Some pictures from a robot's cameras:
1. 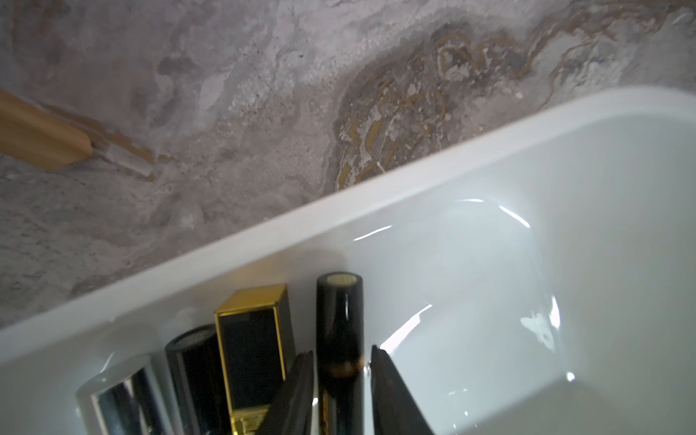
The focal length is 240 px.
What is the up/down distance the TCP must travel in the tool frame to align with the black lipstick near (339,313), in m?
0.018 m up
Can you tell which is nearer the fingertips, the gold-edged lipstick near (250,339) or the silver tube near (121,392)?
The gold-edged lipstick
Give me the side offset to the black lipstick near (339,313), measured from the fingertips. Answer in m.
0.001 m to the left
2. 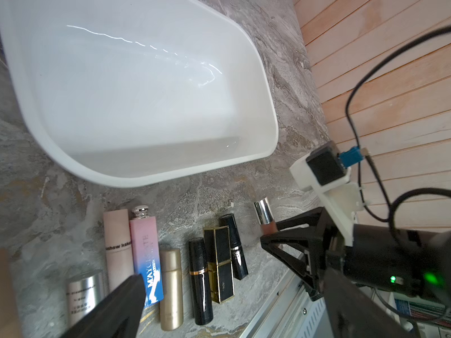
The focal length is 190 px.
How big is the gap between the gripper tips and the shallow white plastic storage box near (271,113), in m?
0.209 m
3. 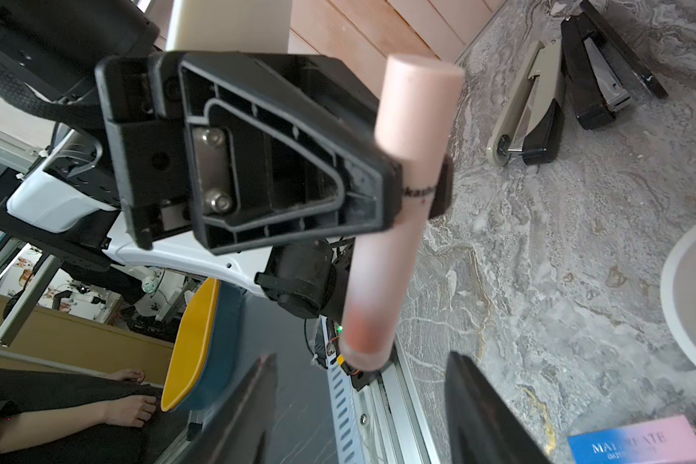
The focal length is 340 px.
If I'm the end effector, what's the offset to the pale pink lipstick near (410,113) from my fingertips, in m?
0.010 m to the right, 0.066 m up, 0.013 m forward
